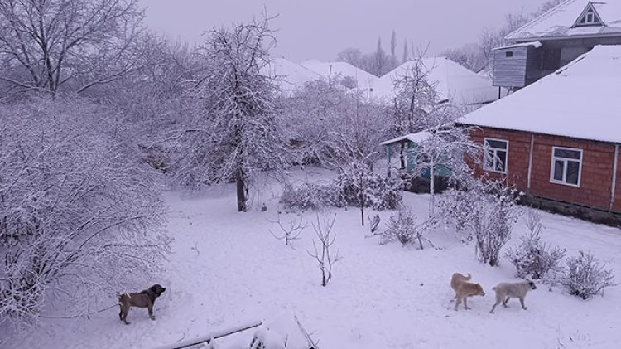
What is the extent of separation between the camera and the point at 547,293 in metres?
10.1

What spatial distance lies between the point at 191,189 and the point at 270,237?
18.7 feet

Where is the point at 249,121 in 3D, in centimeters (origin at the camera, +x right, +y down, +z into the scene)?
(-209, -182, 1580)

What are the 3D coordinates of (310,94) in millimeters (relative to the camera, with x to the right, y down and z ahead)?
(25, -4748, 27422)

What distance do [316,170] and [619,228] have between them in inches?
539

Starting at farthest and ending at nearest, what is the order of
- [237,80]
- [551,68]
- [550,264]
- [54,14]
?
[551,68] → [54,14] → [237,80] → [550,264]

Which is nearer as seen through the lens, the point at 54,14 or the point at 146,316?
the point at 146,316

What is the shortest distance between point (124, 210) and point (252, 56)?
796 centimetres

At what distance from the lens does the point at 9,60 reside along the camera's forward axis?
2066 cm

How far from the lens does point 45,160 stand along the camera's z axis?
9516 mm

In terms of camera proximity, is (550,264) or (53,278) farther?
(550,264)

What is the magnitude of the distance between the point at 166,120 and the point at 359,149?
10.2m

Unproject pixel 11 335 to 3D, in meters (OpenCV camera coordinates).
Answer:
(-6.08, 3.26, 9.32)

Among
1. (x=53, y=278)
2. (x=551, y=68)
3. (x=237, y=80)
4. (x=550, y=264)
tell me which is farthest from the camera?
(x=551, y=68)

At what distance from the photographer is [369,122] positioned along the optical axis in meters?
23.2

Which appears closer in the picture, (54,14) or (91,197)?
(91,197)

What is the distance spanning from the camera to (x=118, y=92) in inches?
966

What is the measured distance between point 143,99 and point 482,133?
16.8 meters

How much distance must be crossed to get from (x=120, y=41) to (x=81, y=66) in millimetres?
2219

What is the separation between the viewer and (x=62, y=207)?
9.18 m

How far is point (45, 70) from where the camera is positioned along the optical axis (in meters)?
21.4

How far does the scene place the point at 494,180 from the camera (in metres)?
17.1

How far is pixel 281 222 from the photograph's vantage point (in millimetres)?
15500
